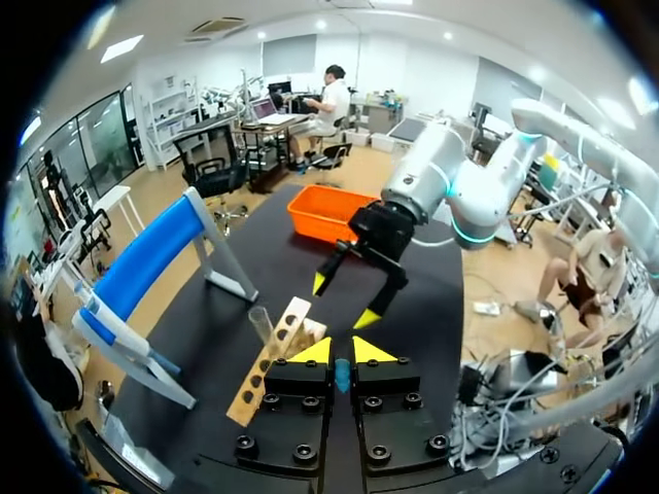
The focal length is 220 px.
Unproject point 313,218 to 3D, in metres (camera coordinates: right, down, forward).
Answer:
(-0.069, -0.100, 0.553)

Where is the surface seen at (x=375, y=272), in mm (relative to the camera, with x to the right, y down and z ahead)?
(87, 36, 547)

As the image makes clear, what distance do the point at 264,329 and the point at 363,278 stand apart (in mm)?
330

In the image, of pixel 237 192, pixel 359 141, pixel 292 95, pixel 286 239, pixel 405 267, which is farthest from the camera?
pixel 292 95

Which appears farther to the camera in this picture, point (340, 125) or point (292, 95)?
point (292, 95)

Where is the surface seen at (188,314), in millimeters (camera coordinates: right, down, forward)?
(-363, 136, 420)

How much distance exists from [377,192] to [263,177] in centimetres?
135.2

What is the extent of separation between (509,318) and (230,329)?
180.8 centimetres

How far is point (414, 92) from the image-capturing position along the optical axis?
352.7cm

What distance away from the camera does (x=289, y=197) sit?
2.489 feet

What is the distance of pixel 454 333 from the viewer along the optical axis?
432 millimetres

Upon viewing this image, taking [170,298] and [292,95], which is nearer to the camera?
[170,298]

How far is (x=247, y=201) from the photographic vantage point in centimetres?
207.9

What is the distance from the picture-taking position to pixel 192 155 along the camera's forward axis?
115.0 cm

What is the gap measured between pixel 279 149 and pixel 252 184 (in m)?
0.626

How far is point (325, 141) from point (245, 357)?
147.90 inches

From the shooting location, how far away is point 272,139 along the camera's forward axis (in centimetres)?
258.9

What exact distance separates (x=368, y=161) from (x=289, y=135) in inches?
48.34

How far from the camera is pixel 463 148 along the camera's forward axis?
32.4 centimetres

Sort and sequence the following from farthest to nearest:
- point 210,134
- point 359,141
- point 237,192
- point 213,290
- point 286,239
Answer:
point 359,141 > point 237,192 > point 210,134 > point 286,239 > point 213,290

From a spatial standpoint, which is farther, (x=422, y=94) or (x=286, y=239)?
(x=422, y=94)

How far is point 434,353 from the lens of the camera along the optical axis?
0.402m

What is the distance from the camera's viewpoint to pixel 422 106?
3.693 meters
